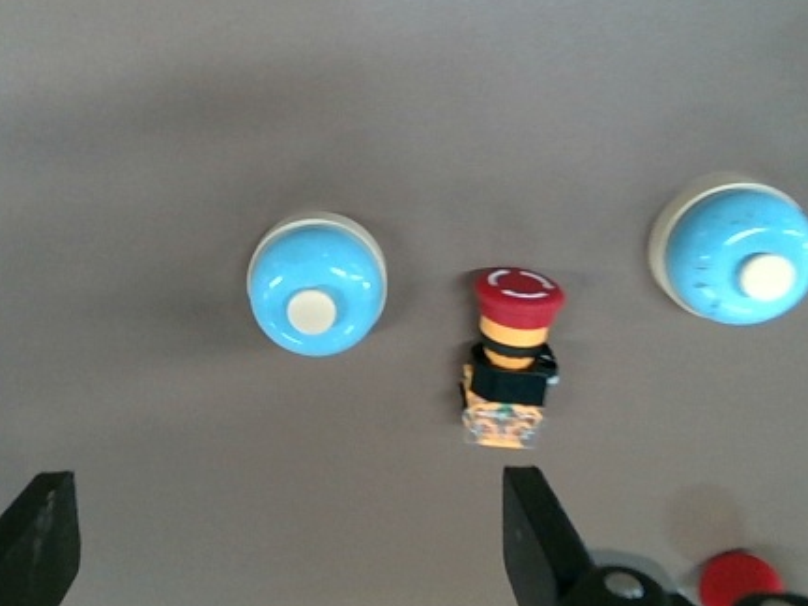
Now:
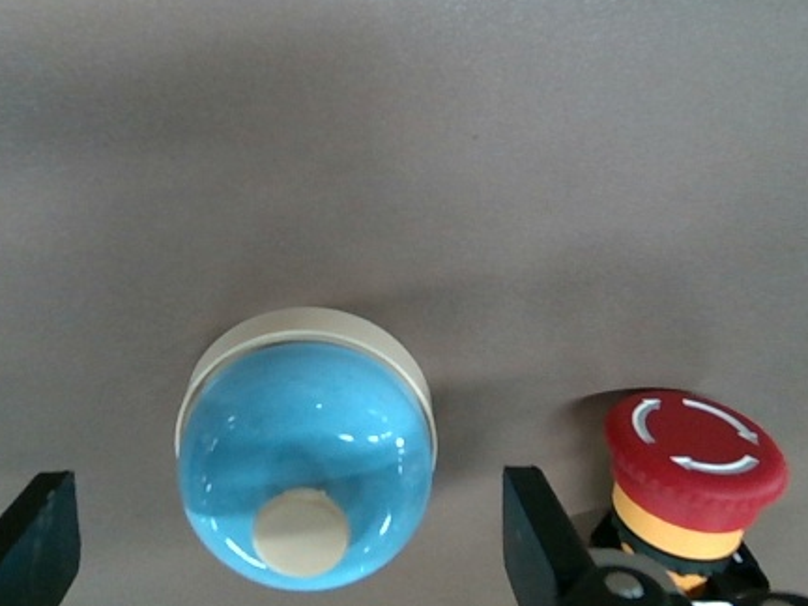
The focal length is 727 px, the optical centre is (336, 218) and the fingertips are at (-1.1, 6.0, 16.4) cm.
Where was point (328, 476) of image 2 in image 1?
[327, 286]
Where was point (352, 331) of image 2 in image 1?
[344, 222]
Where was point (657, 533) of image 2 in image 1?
[499, 333]
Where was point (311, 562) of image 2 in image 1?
[315, 324]
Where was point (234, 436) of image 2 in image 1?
[282, 266]
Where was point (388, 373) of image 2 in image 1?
[360, 243]
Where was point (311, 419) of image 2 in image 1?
[321, 260]
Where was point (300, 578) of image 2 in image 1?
[307, 336]
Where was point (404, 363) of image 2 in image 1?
[370, 242]
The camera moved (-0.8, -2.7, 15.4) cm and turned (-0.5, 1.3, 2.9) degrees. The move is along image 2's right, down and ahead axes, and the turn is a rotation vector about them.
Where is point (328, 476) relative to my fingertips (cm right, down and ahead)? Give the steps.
Same point in image 1: (327, 286)
Lens distortion: small
With the camera's turn undone = (327, 286) rotated by (0.5, -1.3, -2.9) degrees = (314, 280)
Shift in y = 280 − 476 = -196 px
Pixels from centre = 280 − 218 = 62 px
Depth = (focal length × move down − pixels from centre × move ahead) ÷ shift = (727 × (-2.7) − 62 × 15.4) ÷ (-196) = (-1962.9 − 954.8) ÷ (-196) = -2917.7 ÷ (-196) = 14.9 cm
Right of the camera = (x − centre x) × depth ÷ focal length = (328 − 336) × 14.9 ÷ 727 = -0.2 cm
Down from the camera = (y − centre y) × depth ÷ focal length = (476 − 218) × 14.9 ÷ 727 = 5.3 cm
From the fingertips = (right, down, depth) − fingertips = (-0.2, 5.3, 14.9) − (-1.1, 6.0, 16.4) = (0.9, -0.7, -1.5) cm
Between the fingers? yes
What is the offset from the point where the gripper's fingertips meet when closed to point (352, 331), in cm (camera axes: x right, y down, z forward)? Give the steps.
Same point in image 1: (344, 222)
Lens distortion: small
With the camera's turn undone = (344, 222) rotated by (0.5, -1.3, -2.9) degrees = (328, 216)
Shift in y = 216 − 331 = -115 px
Pixels from centre = 216 − 218 = -2 px
Depth = (focal length × move down − pixels from centre × move ahead) ÷ shift = (727 × (-2.7) − (-2) × 15.4) ÷ (-115) = (-1962.9 − (-30.8)) ÷ (-115) = -1932.1 ÷ (-115) = 16.8 cm
Right of the camera = (x − centre x) × depth ÷ focal length = (352 − 336) × 16.8 ÷ 727 = 0.4 cm
Down from the camera = (y − centre y) × depth ÷ focal length = (331 − 218) × 16.8 ÷ 727 = 2.6 cm
From the fingertips = (right, down, depth) − fingertips = (0.4, 2.6, 16.8) − (-1.1, 6.0, 16.4) = (1.5, -3.4, 0.4) cm
Between the fingers? no
